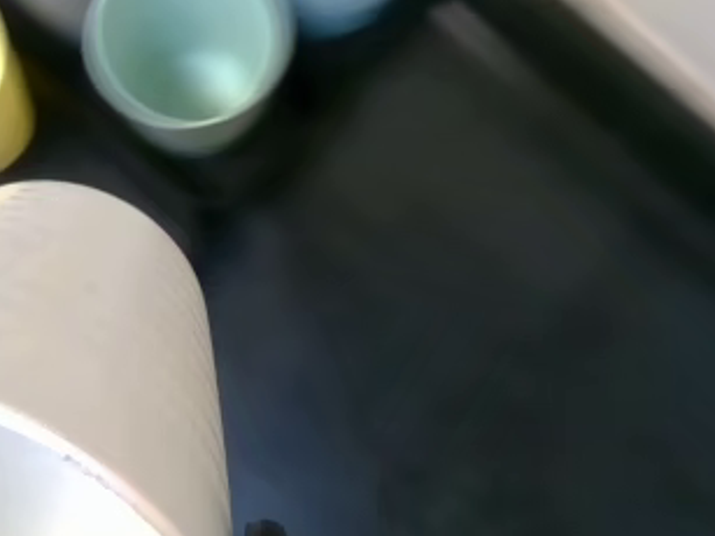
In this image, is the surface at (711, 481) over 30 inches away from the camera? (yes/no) no
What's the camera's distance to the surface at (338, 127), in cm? about 41.8 centimetres
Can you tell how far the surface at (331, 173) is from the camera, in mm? about 414 millimetres
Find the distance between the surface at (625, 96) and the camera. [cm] about 44.6 centimetres
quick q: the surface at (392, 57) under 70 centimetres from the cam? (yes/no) yes
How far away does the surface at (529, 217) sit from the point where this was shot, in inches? about 16.9 inches
